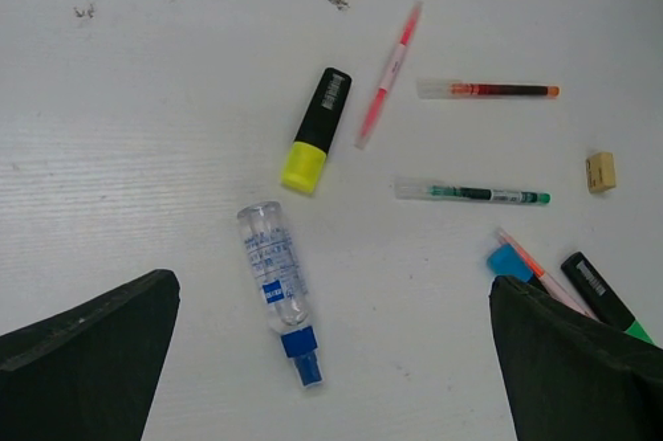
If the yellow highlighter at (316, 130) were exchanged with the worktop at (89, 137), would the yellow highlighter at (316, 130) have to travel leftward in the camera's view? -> Yes
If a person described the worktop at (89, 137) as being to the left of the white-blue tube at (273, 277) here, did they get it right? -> Yes
